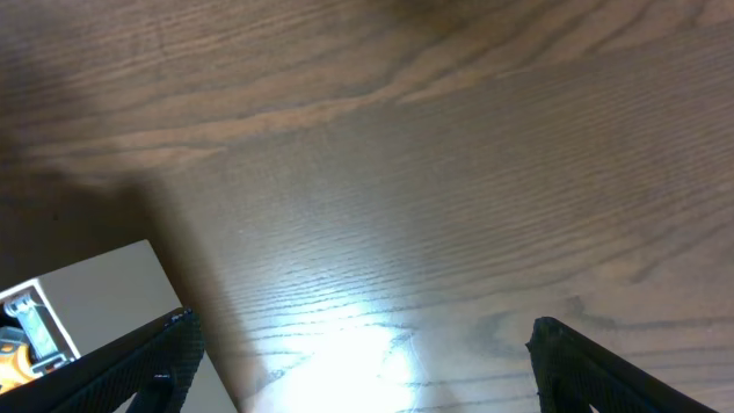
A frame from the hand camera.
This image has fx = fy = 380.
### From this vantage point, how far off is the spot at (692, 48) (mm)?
273 millimetres from the camera.

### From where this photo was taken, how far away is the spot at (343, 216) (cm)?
It's 30.3 centimetres away.

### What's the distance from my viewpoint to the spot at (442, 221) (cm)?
Depth: 29.9 centimetres.

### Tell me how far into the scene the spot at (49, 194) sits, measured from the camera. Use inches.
The camera is 12.4 inches from the spot at (49, 194).

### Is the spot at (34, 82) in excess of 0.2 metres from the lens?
Yes

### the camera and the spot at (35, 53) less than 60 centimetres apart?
Yes

